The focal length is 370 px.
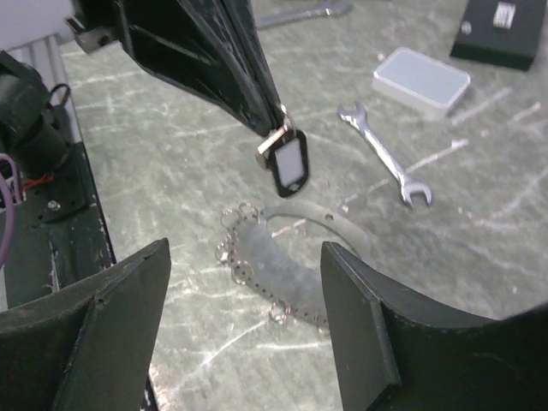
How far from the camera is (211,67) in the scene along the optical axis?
16.8 centimetres

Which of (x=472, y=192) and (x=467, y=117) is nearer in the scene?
(x=472, y=192)

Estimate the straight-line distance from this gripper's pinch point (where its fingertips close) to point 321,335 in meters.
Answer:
0.23

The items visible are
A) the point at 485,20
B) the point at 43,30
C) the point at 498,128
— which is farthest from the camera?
the point at 43,30

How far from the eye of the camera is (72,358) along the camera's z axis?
2.76 inches

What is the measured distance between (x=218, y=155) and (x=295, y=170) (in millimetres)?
301

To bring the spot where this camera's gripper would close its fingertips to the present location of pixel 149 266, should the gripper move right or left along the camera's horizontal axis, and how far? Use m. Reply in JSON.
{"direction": "left", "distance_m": 0.029}

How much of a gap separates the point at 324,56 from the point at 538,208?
1.110 feet

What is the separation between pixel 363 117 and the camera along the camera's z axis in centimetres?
48.0

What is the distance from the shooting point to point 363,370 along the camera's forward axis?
9.2cm

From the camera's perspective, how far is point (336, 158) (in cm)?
45.3

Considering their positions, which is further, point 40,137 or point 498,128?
point 498,128

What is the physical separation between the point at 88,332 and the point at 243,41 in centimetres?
12.6

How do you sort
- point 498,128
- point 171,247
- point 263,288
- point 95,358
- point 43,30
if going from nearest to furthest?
point 95,358
point 263,288
point 171,247
point 498,128
point 43,30

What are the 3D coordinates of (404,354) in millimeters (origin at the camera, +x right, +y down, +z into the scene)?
(23, 26, 65)

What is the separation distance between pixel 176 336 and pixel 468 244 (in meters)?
0.31

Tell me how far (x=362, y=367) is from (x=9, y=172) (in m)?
0.54

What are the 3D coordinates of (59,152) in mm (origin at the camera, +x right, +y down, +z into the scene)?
(-274, -67, 460)

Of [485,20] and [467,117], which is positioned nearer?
[467,117]

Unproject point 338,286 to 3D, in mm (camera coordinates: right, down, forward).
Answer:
(20, 25, 118)

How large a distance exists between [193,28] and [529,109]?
472 millimetres

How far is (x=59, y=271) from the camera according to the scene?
1.320 ft

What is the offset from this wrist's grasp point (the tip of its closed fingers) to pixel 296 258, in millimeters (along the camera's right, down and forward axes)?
(35, 37, 244)

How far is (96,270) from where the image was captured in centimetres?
40.2

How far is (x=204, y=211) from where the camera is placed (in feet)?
1.41

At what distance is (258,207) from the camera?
42.8cm

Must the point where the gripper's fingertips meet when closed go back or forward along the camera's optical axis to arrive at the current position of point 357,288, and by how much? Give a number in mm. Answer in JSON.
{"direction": "back", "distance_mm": 55}
